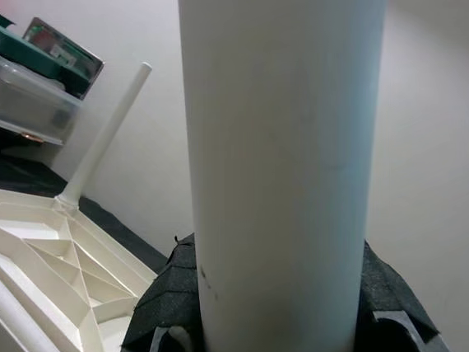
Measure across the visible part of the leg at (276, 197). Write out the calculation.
Actual size ≈ 3.1 cm
Opposite edges: (192, 197), (367, 197)
Apparent size = 367 − 192 = 175 px
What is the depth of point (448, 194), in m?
0.82
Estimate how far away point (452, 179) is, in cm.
81.9
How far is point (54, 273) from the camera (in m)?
0.49
